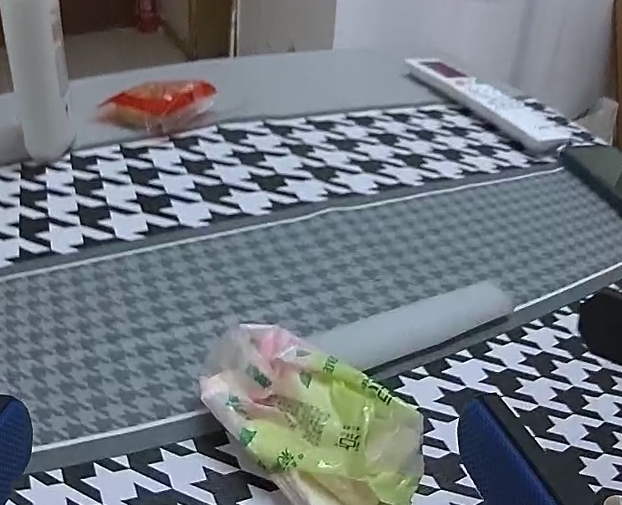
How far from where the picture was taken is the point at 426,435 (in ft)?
0.604

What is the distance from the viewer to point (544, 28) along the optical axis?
64.50 inches

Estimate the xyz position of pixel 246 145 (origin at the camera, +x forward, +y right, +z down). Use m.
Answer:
(0.352, -0.044, -0.074)

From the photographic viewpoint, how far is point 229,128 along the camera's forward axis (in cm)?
37.1

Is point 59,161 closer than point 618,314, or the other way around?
point 618,314

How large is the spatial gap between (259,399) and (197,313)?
74 mm

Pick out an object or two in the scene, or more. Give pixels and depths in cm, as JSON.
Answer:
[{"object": "pale foam strip", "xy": [416, 325], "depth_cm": 21.5}, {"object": "desk", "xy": [323, 235], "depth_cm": 27.6}]

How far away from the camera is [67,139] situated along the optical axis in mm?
322

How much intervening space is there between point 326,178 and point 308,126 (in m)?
0.080

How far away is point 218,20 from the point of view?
2586mm

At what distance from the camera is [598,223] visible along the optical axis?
31.7 centimetres

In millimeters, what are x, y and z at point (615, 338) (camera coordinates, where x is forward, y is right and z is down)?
(119, 82, 22)

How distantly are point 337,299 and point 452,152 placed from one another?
19.3 cm

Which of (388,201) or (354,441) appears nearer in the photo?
(354,441)

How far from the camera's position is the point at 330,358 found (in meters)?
0.168

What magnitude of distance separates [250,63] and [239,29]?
5.489ft

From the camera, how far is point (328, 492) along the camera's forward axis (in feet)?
0.473

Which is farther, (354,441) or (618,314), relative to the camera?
(354,441)
